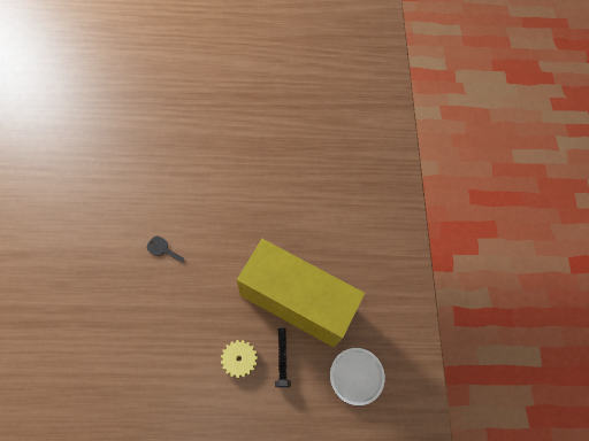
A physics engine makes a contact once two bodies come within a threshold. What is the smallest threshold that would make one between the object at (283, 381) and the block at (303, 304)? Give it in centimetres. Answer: 0.9 centimeters
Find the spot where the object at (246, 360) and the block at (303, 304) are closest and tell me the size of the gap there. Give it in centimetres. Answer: 4.3 centimeters
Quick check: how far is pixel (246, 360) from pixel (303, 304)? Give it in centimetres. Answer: 9.9 centimeters
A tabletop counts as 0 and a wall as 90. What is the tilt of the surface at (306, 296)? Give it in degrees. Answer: 0 deg
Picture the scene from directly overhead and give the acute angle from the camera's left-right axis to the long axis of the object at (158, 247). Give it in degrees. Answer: 29 deg
